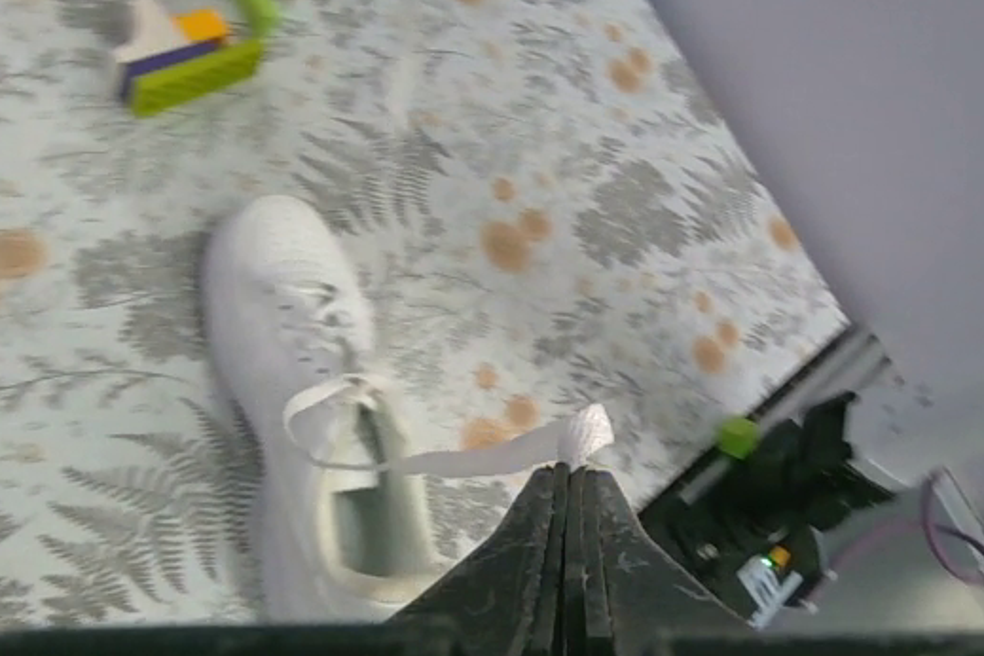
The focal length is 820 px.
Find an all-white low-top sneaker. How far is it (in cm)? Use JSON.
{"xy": [342, 539], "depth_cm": 43.5}
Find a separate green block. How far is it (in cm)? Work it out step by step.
Pixel: (186, 80)
Endpoints: (130, 101), (263, 55)
Size in pixels = √((263 − 130)² + (101 − 55)²) = 141 px
Physical size ≈ 9.5 cm
Distance from the camera = focal length × physical size ÷ size in pixels = 820 × 9.5 ÷ 141 = 55.2 cm
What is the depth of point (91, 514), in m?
0.436
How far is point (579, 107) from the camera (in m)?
0.777
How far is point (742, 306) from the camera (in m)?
0.817
